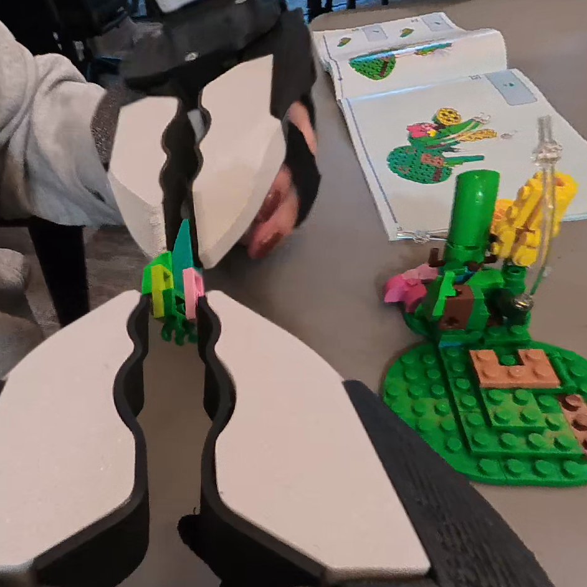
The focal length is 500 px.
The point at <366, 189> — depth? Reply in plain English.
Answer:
It's roughly 0.331 m from the lens.
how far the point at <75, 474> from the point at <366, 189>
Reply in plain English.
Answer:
Approximately 0.286 m.
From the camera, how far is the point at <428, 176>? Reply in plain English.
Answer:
About 0.336 m from the camera.
